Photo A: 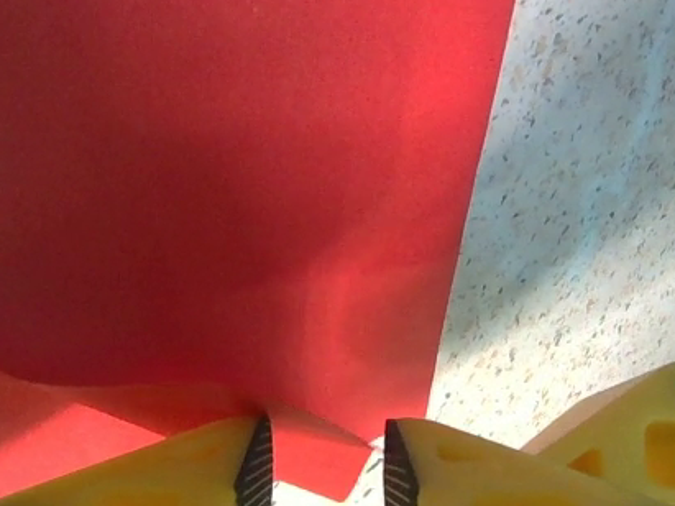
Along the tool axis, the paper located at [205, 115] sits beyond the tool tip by 2cm.
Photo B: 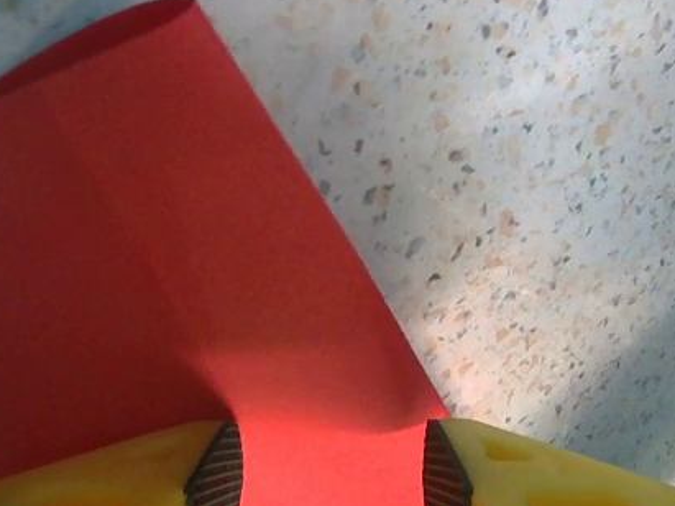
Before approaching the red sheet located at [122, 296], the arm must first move 2cm to the left and 3cm up.
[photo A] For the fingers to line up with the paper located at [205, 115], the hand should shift 2cm to the left.
